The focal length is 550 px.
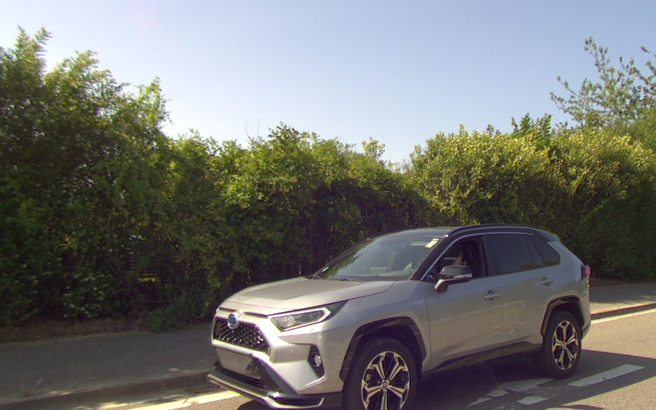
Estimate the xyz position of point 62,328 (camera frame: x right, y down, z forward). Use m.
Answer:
(-3.73, 1.69, 7.90)

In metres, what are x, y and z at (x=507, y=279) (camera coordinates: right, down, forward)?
(1.81, 0.72, 5.44)

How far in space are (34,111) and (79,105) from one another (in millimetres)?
597

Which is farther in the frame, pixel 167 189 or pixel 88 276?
pixel 167 189

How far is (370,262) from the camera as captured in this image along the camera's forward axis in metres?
6.23

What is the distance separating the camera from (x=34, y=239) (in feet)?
25.2

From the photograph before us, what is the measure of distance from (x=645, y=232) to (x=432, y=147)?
832 centimetres

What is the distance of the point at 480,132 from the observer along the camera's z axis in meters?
14.8

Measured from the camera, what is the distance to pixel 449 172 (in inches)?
512

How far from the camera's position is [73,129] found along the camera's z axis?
7748mm

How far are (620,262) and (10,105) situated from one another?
17026 millimetres

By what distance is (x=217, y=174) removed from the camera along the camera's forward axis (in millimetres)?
10009

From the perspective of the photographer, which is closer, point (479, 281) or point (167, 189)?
point (479, 281)

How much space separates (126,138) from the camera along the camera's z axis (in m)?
7.91

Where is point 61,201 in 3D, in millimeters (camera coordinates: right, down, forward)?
(-3675, -33, 7852)

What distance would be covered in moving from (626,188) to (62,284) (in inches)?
591

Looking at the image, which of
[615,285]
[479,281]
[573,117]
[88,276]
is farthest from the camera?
[573,117]

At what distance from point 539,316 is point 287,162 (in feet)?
17.1

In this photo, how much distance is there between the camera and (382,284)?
16.2 feet

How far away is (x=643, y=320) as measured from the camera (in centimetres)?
1054

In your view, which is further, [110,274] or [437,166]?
[437,166]

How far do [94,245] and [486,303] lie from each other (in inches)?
229

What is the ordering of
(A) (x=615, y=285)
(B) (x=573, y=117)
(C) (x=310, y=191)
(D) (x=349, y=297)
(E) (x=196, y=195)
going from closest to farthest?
(D) (x=349, y=297) < (E) (x=196, y=195) < (C) (x=310, y=191) < (A) (x=615, y=285) < (B) (x=573, y=117)
